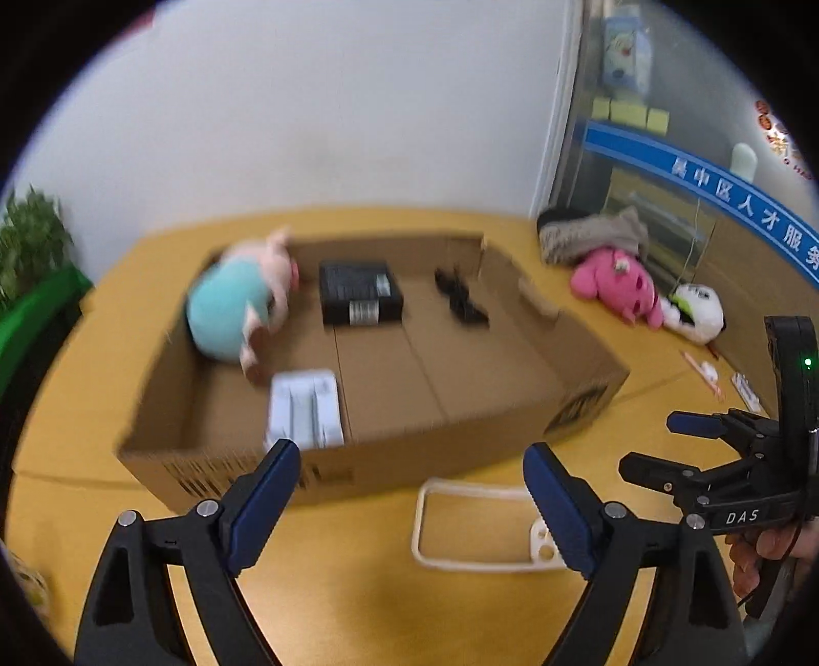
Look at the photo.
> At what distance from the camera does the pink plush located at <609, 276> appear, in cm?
51.6 centimetres
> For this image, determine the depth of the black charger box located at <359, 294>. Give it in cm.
36.8 centimetres
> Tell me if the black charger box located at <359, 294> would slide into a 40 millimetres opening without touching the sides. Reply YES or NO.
NO
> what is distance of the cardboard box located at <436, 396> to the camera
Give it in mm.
320 millimetres
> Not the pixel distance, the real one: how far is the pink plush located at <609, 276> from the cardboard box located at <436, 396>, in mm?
458 millimetres
